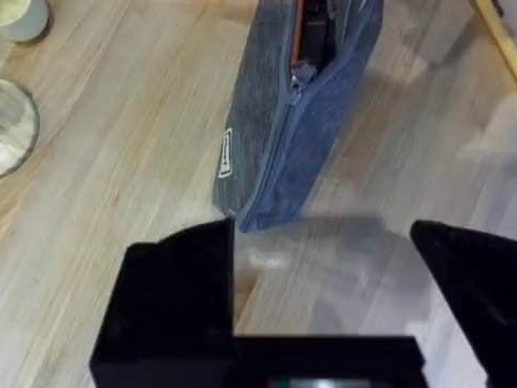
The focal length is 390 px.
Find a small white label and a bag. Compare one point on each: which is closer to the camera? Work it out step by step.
Small white label: at (224, 165), depth ~ 32.7 cm
Bag: at (306, 57), depth ~ 26.0 cm
Depths: 26.0 < 32.7
Closer to the camera: bag
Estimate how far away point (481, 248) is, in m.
0.14
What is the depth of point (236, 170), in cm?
30.4
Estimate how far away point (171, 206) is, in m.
0.35
